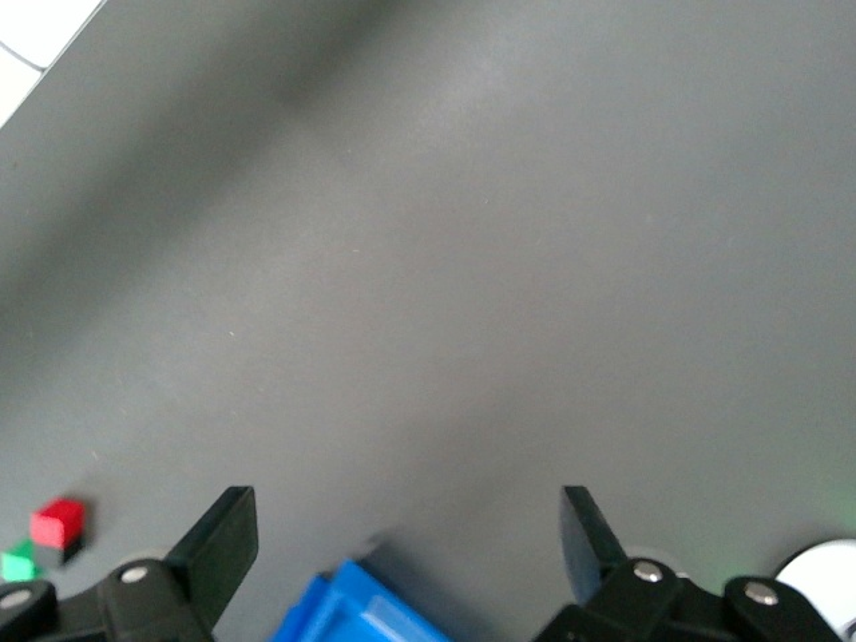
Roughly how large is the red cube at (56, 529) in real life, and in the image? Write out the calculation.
Real span ≈ 5.5 cm
Edges: (54, 547), (60, 498)
Span in the image = √((60 - 54)² + (547 - 498)²) = 49 px
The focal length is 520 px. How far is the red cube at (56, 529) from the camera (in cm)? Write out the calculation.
Distance = focal length × real span / span in the image = 520 × 5.5 / 49 = 58.4 cm
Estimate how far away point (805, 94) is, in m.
0.484
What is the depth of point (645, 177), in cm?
50.7
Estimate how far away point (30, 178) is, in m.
0.533
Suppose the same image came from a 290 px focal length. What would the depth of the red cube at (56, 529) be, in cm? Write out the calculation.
Distance = focal length × real span / span in the image = 290 × 5.5 / 49 = 32.6 cm
